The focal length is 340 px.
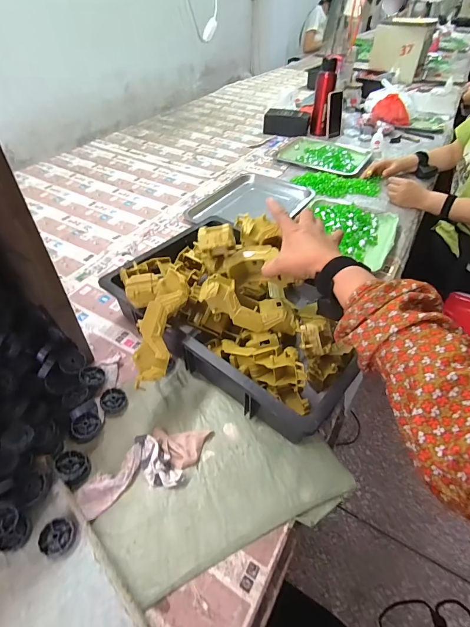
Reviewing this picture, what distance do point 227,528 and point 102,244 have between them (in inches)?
26.93

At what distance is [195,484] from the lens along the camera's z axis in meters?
0.45

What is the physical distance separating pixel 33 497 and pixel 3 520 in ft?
0.11

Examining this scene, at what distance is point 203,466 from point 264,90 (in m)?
1.99

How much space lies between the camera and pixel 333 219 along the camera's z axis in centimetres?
87.4

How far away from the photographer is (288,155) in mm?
1206

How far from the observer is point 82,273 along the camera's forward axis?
0.77 meters

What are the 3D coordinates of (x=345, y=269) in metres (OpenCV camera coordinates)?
(0.138, -0.055, 0.420)

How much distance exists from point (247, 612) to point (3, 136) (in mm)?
2637

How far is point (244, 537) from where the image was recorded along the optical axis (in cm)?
41.2

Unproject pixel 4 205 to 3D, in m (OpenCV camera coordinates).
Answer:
(-0.278, -0.130, 0.407)

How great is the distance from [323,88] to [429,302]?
4.014 feet

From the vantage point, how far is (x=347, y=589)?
0.93 m

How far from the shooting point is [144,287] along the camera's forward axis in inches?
19.75

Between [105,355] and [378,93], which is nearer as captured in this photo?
[105,355]

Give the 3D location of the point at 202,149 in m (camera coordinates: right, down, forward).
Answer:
(-0.120, -0.612, 1.262)

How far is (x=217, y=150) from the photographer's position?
4.143ft

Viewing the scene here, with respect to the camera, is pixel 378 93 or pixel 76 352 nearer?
pixel 76 352

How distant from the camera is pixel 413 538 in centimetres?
98.7

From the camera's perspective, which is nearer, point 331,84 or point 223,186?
point 223,186

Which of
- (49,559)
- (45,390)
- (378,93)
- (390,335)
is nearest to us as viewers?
(390,335)

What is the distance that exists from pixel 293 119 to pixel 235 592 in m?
1.44

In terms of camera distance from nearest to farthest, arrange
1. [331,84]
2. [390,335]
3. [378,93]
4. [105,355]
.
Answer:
[390,335] → [105,355] → [331,84] → [378,93]
